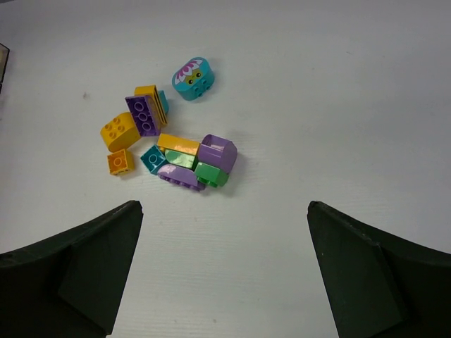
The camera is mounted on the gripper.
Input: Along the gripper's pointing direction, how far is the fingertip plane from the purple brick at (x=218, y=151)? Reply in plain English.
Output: 15.4 cm more.
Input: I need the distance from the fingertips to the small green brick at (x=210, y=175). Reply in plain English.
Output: Approximately 20.2 cm.
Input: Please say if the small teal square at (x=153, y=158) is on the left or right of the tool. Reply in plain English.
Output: I'm going with left.
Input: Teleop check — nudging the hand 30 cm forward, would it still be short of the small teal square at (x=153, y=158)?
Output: no
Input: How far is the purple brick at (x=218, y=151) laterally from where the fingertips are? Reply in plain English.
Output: Looks like 0.6 cm to the left.
